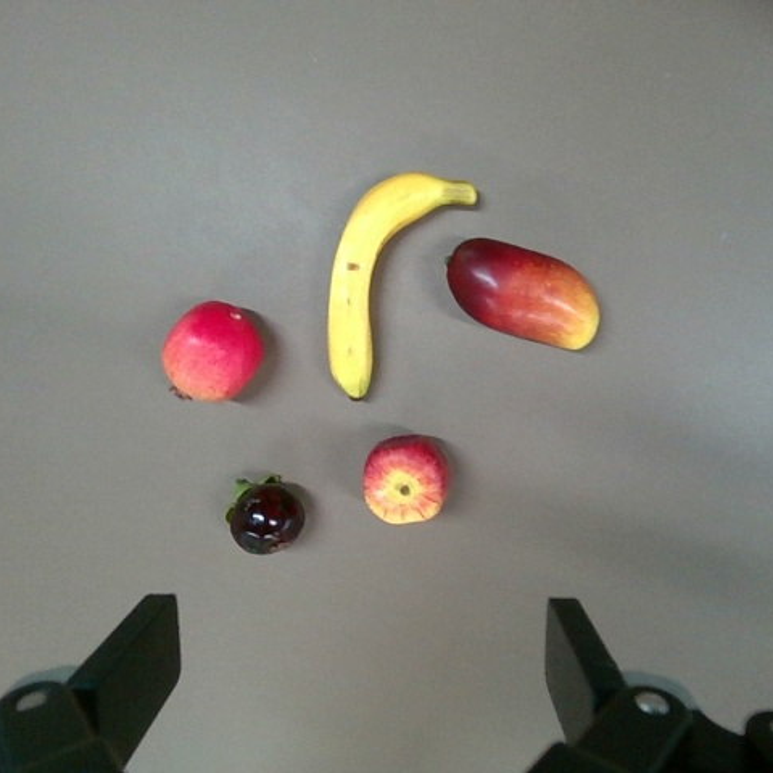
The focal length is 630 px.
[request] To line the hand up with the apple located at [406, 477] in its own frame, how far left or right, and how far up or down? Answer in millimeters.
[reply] 14 right and 28 down
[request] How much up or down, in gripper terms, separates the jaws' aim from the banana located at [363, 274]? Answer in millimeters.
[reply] 125 up
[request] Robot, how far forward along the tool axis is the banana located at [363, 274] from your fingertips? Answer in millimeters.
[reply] 329
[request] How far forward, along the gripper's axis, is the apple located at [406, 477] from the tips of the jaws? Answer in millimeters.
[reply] 305
